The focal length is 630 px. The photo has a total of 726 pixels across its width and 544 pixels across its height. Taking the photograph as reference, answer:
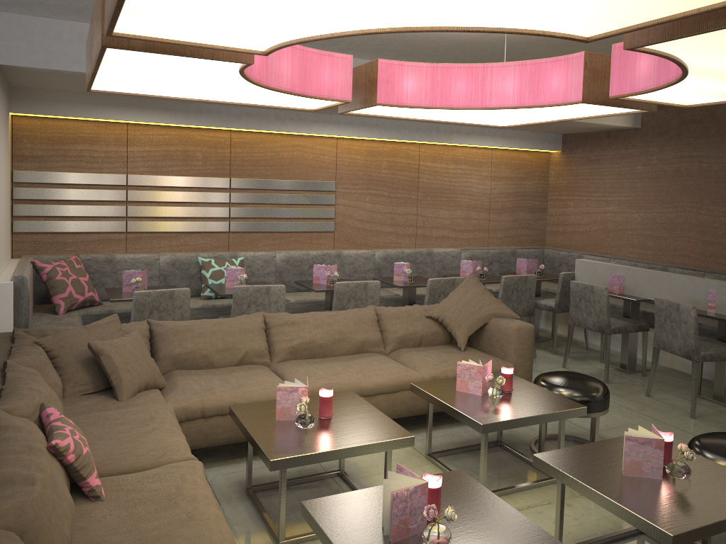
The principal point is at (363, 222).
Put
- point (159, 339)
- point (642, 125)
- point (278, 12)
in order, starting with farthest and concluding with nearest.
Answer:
1. point (642, 125)
2. point (159, 339)
3. point (278, 12)

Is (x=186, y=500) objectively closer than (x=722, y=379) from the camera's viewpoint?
Yes

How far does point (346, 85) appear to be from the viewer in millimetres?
2989

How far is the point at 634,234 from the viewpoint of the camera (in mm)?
6410

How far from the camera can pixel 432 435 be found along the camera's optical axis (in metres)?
3.80

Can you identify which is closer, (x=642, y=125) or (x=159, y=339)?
(x=159, y=339)

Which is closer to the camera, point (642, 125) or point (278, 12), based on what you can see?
point (278, 12)

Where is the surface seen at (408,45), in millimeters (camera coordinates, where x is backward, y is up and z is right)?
(-4436, 1254, 319)

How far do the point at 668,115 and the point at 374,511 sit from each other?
209 inches

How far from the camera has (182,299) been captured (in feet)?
14.0

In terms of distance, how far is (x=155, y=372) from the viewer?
11.0 feet

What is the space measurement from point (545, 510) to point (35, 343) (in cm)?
261

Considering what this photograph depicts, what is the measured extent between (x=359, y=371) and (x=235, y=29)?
2484 millimetres

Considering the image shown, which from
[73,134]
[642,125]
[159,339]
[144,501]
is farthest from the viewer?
[642,125]

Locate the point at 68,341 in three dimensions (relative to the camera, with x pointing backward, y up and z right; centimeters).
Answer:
(-321, -61, -151)

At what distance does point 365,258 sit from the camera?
6.32 metres

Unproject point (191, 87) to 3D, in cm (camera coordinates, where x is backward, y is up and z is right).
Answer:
(-275, 59, -75)

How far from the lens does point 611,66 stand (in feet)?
8.58

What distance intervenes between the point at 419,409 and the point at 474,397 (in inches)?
23.2

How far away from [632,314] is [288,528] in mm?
3739

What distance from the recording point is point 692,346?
4251 millimetres

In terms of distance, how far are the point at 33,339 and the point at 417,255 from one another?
4048 mm

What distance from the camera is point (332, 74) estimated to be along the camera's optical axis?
2952 mm
